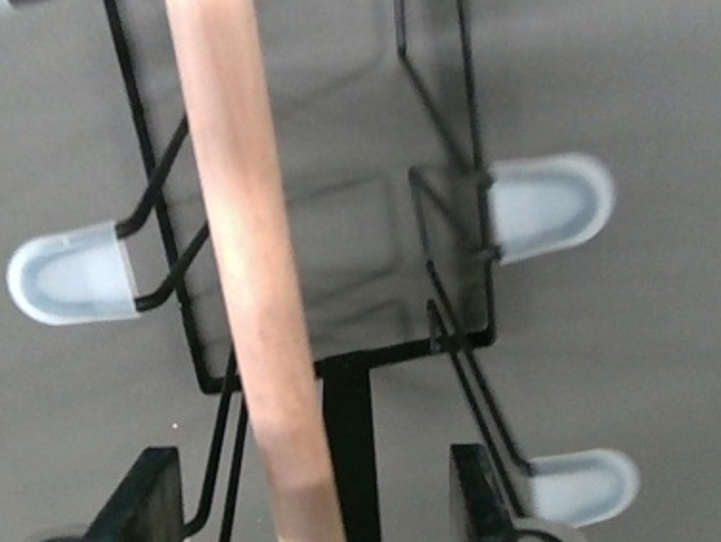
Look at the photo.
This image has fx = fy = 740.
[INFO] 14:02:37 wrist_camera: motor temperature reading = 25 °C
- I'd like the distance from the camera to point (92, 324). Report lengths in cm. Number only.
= 31.9
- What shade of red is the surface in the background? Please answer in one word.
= Grey
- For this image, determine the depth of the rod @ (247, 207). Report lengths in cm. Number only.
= 12.1
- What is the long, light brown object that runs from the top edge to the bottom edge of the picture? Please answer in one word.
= Rod
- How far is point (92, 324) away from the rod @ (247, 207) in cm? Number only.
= 22.2
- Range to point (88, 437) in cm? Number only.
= 33.9
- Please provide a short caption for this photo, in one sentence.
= A wooden rod lies across a black wire rack with translucent tips on a grey surface.
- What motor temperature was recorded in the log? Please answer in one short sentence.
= The recorded motor temperature was 25 °C.
